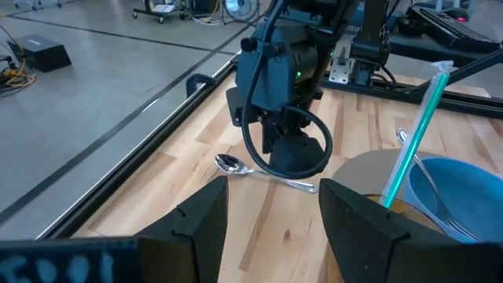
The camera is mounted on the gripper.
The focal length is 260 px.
Input: If you guide a person facing the camera toward the bowl near (470, 187) by clock directions, with 12 straight ahead, is it closer to 3 o'clock or 9 o'clock? Answer in JSON.
Output: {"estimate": "9 o'clock"}
Input: To protect a centred gripper from the bowl near (470, 187), on which side should a bumper pad go, left or right? Answer in JSON.
Output: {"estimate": "right"}
